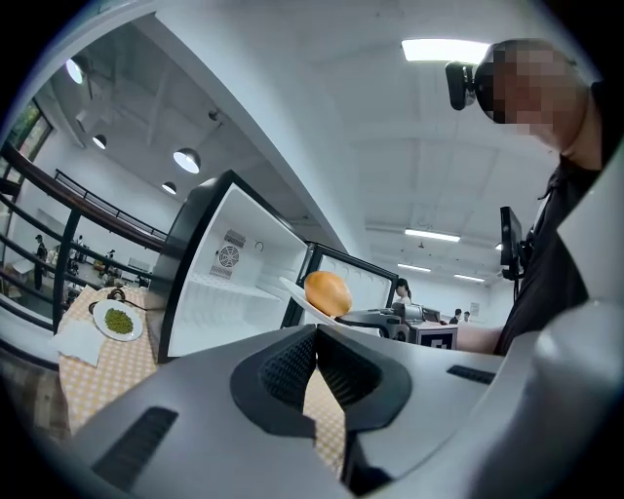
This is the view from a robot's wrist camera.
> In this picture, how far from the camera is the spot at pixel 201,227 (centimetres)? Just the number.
26
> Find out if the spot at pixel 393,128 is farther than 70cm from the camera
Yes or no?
Yes
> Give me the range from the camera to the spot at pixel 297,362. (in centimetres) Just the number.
8
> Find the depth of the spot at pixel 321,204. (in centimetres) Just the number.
210
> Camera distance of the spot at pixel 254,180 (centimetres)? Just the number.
311
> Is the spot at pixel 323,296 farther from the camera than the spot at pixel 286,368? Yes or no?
Yes
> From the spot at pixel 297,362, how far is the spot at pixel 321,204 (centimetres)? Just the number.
217
